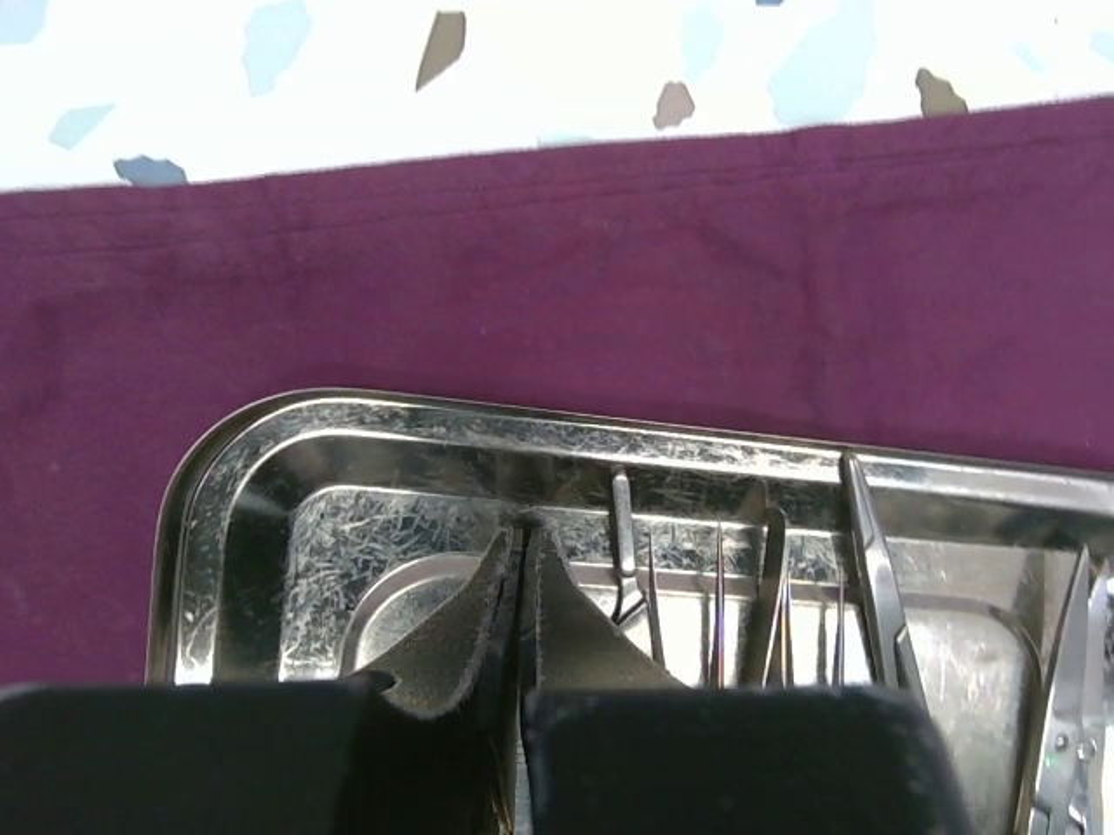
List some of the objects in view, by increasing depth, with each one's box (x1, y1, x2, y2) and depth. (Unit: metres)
metal tray: [148, 391, 1114, 833], 0.146 m
purple cloth: [0, 101, 1114, 682], 0.152 m
metal tweezers: [740, 508, 794, 685], 0.153 m
metal tweezers: [841, 452, 924, 705], 0.155 m
metal tweezers: [1017, 548, 1109, 835], 0.162 m

